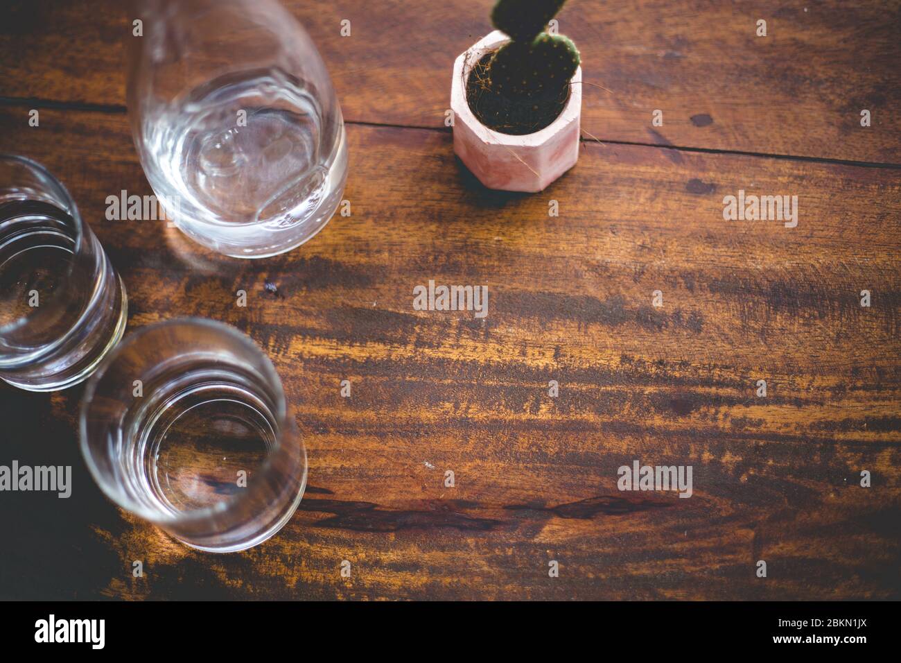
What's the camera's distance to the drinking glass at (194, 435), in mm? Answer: 462
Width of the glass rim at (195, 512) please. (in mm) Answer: 80
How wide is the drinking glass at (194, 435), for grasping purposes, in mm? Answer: 89
